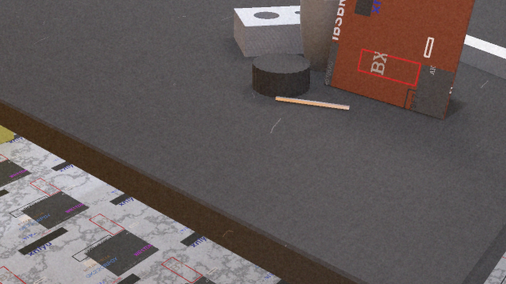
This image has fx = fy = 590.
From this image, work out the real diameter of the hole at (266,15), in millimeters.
29 millimetres
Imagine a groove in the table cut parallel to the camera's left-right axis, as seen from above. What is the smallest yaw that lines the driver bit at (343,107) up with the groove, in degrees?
17 degrees
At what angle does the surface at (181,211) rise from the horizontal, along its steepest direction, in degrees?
90 degrees
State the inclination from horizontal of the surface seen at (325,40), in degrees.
83 degrees
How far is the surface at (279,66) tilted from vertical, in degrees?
90 degrees
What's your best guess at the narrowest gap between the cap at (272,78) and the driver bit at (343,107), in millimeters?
4 millimetres
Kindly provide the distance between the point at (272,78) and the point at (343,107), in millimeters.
70 millimetres
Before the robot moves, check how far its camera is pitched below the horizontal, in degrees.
28 degrees
